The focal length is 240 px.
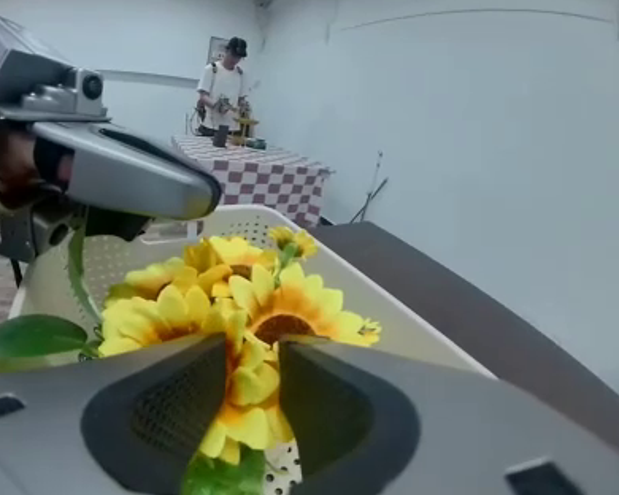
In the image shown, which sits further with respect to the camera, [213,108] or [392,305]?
[213,108]

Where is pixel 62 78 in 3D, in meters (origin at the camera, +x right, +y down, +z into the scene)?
(-0.165, -0.115, 0.084)

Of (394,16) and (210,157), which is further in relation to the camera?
(394,16)

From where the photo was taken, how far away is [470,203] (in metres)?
1.43

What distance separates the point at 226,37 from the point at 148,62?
124.3cm

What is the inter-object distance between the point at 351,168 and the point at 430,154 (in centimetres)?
74.8

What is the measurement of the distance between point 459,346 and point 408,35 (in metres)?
2.10

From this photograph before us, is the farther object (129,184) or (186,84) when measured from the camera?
(186,84)

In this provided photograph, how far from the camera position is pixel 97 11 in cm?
143.9

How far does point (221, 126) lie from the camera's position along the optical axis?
4.367 feet

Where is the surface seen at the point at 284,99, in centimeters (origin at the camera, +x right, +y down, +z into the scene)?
(-25.2, -192.2, 276.6)

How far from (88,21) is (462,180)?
14.984ft

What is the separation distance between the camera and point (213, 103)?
5.481 ft

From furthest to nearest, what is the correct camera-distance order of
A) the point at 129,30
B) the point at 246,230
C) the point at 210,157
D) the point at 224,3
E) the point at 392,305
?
the point at 224,3 > the point at 129,30 > the point at 210,157 > the point at 246,230 > the point at 392,305

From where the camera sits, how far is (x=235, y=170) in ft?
3.74

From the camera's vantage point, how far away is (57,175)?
0.08m

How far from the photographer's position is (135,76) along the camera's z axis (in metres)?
2.27

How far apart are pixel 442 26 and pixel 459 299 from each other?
187.6cm

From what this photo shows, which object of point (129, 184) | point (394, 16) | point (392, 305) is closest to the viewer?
point (129, 184)

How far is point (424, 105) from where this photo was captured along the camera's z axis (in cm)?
151.2

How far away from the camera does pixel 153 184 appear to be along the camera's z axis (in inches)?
4.05

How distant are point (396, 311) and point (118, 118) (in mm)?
4069

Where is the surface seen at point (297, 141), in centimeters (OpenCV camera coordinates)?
(-10.8, -125.3, 270.4)
